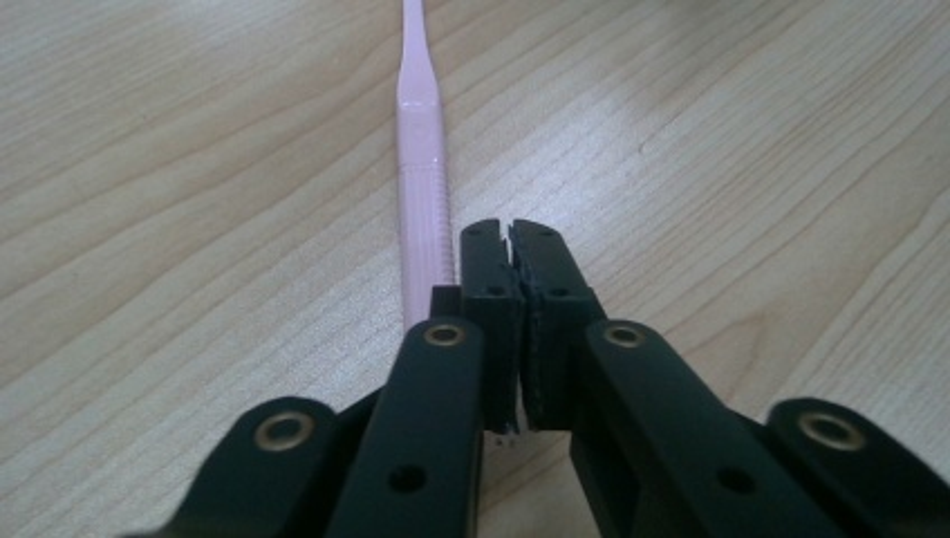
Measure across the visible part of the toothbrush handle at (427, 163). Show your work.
Actual size: about 1.2 cm
Edge pixels: (400, 164), (445, 163)
Size in the image = sqrt((445 - 400)^2 + (164 - 163)^2) = 45 px
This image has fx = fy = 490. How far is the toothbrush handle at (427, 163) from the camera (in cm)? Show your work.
Distance from the camera = focal length * actual size / size in the image = 490 * 1.2 / 45 = 13.1 cm
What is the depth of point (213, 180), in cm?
12.9
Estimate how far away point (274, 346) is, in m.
0.12
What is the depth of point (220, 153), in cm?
13.2
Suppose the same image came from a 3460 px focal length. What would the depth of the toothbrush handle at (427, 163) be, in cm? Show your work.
Distance from the camera = focal length * actual size / size in the image = 3460 * 1.2 / 45 = 92.3 cm
